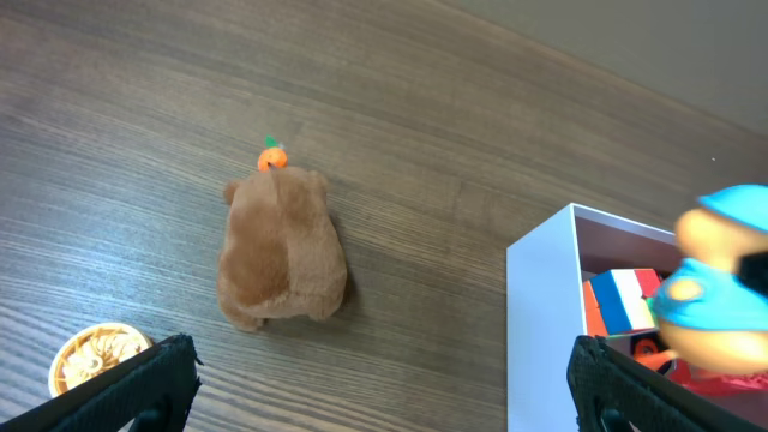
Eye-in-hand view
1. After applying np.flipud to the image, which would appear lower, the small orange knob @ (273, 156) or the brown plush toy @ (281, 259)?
the small orange knob
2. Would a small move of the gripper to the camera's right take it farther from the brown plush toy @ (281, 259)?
yes
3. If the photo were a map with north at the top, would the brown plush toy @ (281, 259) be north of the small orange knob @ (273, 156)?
no
